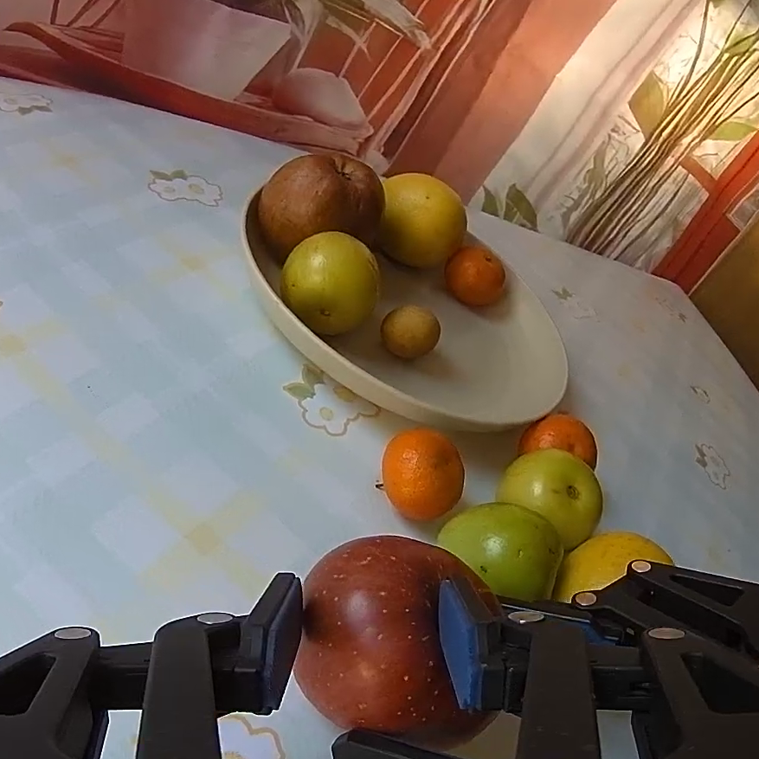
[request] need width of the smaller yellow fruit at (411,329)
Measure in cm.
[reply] roughly 2.8 centimetres
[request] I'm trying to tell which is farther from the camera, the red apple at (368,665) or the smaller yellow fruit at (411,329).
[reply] the smaller yellow fruit
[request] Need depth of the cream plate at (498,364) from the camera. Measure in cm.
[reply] roughly 35.8 centimetres
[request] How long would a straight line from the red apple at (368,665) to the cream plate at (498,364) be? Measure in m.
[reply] roughly 0.243 metres
